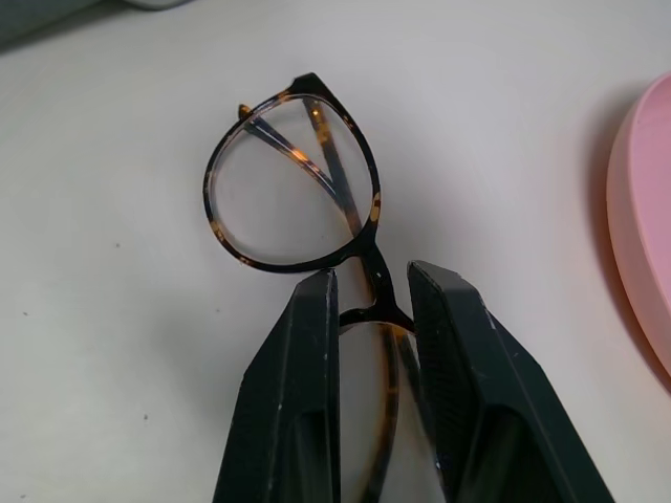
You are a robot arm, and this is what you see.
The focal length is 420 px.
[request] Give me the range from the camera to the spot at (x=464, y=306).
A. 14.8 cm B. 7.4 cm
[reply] B
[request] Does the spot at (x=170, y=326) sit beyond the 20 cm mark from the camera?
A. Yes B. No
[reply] B
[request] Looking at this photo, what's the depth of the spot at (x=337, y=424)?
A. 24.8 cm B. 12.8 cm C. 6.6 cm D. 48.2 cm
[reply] C
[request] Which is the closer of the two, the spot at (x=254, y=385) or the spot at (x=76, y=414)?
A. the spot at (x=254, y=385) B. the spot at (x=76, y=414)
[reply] A
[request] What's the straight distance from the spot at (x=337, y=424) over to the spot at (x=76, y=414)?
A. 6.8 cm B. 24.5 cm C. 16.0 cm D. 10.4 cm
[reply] A
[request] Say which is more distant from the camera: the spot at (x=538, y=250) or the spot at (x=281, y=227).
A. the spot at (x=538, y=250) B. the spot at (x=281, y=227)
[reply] A
